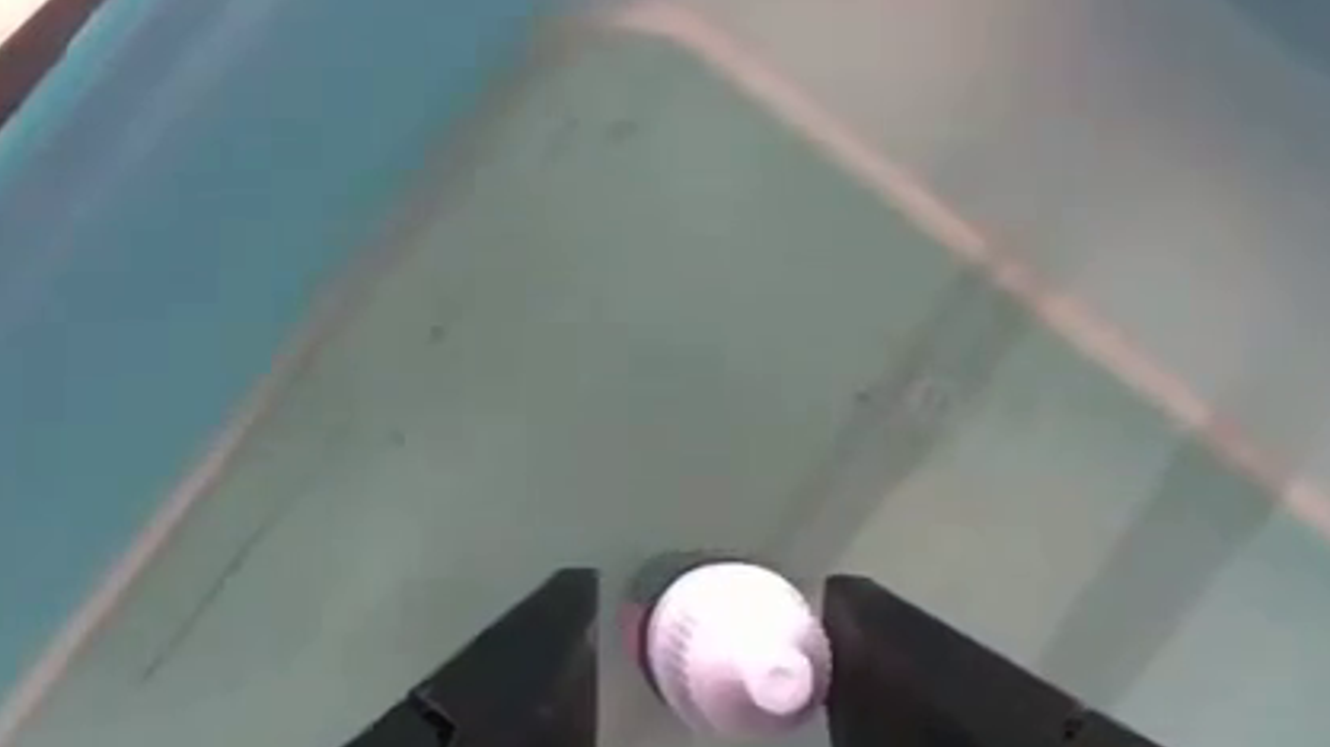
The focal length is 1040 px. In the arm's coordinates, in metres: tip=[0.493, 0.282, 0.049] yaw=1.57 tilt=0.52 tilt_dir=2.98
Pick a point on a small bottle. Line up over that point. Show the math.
Small bottle: pixel (731, 646)
Spot straight below the gripper: (731, 626)
Gap right in the picture ~ -0.001 m
Gap up in the picture ~ -0.002 m
Picture right, in the arm's axes = (cos(yaw), sin(yaw)) = (cos(1.57), sin(1.57)) = (0.001, 1.000)
Picture up, in the arm's axes = (-sin(yaw), cos(yaw)) = (-1.000, 0.001)
Move = gap right * picture right + gap up * picture up = -0.001 * (0.001, 1.000) + (-0.002) * (-1.000, 0.001) = (0.002, -0.001) m
Target = tip + move = (0.493, 0.282) + (0.002, -0.001) = (0.495, 0.281) m
Distance to move = sqrt(0.002**2 + (-0.001)**2) = 0.002 m
Lined up to begin with (within 0.02 m)? 0.002 < 0.02, so yes
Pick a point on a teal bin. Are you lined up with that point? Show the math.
Teal bin: pixel (250, 378)
Spot straight below the gripper: (731, 626)
Gap right in the picture ~ -0.058 m
Gap up in the picture ~ 0.031 m
Picture right, in the arm's axes = (cos(yaw), sin(yaw)) = (cos(1.57), sin(1.57)) = (0.001, 1.000)
Picture up, in the arm's axes = (-sin(yaw), cos(yaw)) = (-1.000, 0.001)
Move = gap right * picture right + gap up * picture up = -0.058 * (0.001, 1.000) + 0.031 * (-1.000, 0.001) = (-0.031, -0.058) m
Target = tip + move = (0.493, 0.282) + (-0.031, -0.058) = (0.462, 0.224) m
Distance to move = sqrt((-0.031)**2 + (-0.058)**2) = 0.066 m
Lined up (within 0.02 m)? 0.066 >= 0.02, so no
